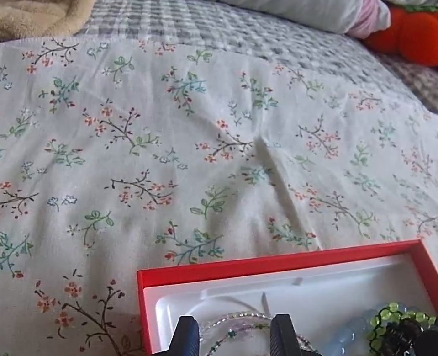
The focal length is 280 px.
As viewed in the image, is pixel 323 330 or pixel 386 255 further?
pixel 386 255

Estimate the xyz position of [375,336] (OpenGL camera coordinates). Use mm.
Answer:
(86, -84, -154)

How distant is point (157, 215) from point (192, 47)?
0.710 ft

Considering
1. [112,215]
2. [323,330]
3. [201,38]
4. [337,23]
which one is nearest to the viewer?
[323,330]

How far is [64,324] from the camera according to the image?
0.550ft

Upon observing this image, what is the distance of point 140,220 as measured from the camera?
0.235m

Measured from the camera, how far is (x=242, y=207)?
262 mm

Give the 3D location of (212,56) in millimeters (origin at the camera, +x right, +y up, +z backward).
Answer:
(-9, 140, -367)

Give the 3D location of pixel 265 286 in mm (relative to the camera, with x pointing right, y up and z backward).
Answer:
(25, -58, -173)

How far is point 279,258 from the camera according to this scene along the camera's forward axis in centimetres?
16.5

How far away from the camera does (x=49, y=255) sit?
0.644 ft

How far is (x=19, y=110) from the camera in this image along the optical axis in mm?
311

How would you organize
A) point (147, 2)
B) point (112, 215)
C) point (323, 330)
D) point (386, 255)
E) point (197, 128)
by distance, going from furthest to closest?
point (147, 2), point (197, 128), point (112, 215), point (386, 255), point (323, 330)

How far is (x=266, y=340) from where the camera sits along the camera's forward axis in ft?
0.511

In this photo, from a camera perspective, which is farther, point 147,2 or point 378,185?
point 147,2

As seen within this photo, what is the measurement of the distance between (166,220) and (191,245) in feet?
0.093

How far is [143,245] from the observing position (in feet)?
0.714

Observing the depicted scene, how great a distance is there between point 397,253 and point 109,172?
0.233 meters

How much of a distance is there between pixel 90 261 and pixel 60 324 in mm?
47

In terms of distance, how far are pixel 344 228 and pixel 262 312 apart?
129 mm

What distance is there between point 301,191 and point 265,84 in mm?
143

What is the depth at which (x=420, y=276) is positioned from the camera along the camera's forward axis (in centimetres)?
18.5

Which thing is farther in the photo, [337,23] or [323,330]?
[337,23]
